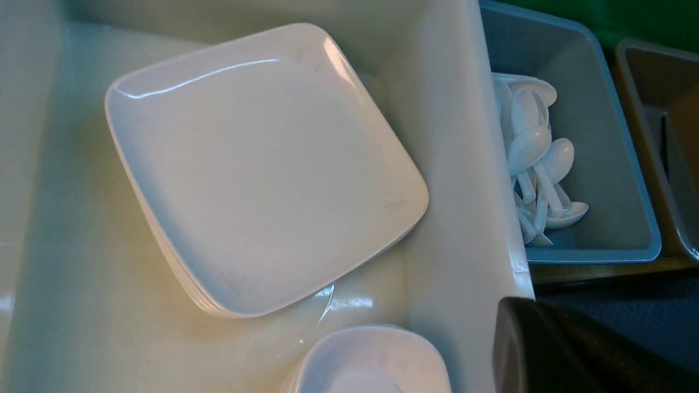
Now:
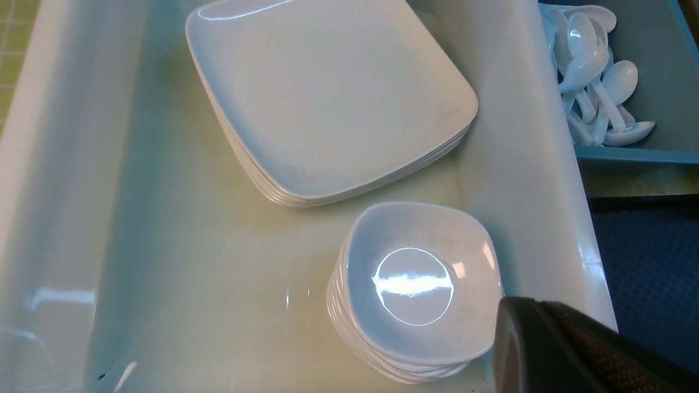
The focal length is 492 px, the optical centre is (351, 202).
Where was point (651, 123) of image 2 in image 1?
[585, 206]
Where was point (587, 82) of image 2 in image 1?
[530, 165]
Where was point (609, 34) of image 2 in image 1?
[549, 107]
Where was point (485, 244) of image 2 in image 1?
[439, 370]
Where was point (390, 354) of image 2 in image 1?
out of view
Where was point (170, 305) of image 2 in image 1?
out of view
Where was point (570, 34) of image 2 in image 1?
[514, 109]
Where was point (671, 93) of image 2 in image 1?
[605, 177]
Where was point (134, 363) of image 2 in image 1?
out of view
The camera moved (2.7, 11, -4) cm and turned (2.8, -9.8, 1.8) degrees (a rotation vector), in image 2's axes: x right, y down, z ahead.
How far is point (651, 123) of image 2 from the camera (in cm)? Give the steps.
Match in image 1: (585, 206)
Lens distortion: small
With the camera's turn undone = (585, 206) rotated by (-2.8, 9.8, -1.8) degrees = (699, 222)
Parallax in y = 222 − 123 = 99 px
Pixels from centre = 222 − 202 = 20 px
Depth = (focal length × move down − pixels from centre × move ahead) ÷ parallax = (492 × 11 − 20 × (-4)) ÷ 99 = (5412 − (-80)) ÷ 99 = 5492 ÷ 99 = 55.5 cm
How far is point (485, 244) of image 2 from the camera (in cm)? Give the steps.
Match in image 1: (439, 370)
Lens distortion: small
With the camera's turn undone = (439, 370) rotated by (-2.8, 9.8, -1.8) degrees = (538, 402)
Parallax in y = 402 − 244 = 158 px
Pixels from centre = 402 − 202 = 200 px
Depth = (focal length × move down − pixels from centre × move ahead) ÷ parallax = (492 × 11 − 200 × (-4)) ÷ 158 = (5412 − (-800)) ÷ 158 = 6212 ÷ 158 = 39.3 cm
